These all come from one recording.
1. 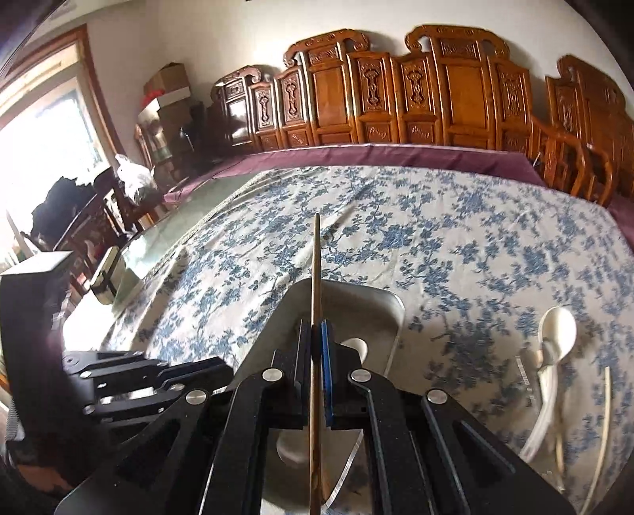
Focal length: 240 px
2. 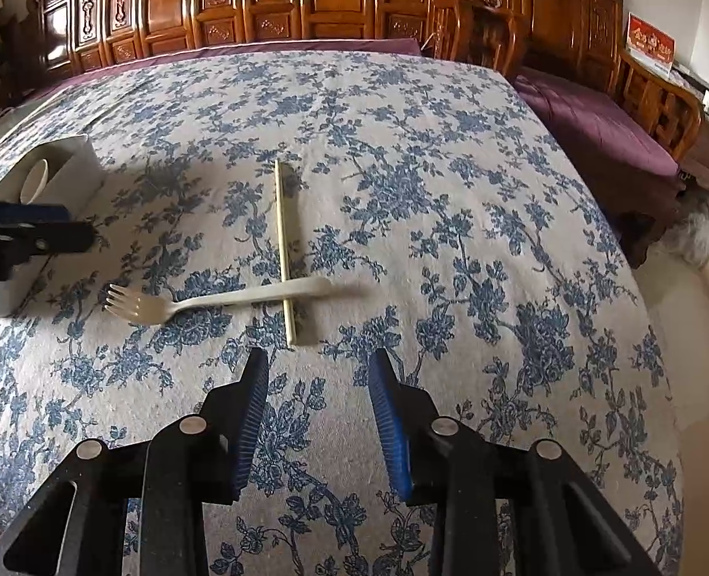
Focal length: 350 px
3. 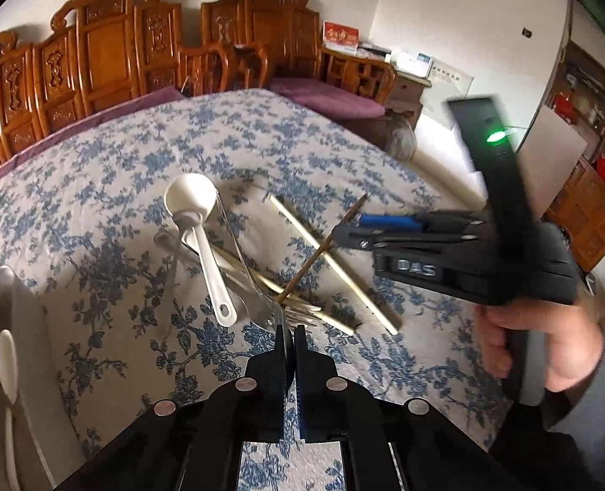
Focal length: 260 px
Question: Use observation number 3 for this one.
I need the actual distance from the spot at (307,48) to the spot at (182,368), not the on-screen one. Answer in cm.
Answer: 164.2 cm

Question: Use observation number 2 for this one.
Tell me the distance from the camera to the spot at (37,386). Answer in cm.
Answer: 16.4 cm

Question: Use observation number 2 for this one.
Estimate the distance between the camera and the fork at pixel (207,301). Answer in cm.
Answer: 21.4 cm

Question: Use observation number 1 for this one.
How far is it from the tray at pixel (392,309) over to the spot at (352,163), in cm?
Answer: 83.8 cm

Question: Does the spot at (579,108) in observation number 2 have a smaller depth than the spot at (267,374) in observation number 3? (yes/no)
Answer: no

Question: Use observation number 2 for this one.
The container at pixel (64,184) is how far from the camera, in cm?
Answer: 24.0 cm

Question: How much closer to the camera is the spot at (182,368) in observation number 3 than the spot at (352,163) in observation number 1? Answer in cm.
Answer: 76.6 cm

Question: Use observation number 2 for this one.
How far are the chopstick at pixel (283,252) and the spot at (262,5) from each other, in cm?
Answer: 126.5 cm

